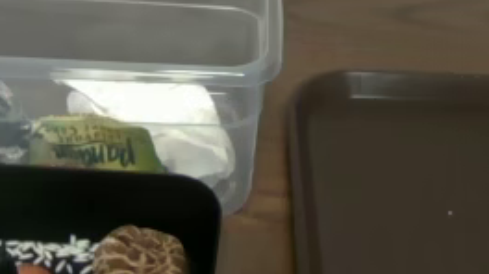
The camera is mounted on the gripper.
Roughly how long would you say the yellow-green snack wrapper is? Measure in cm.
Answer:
5.4 cm.
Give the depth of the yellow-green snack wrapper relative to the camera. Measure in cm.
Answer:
27.7 cm.
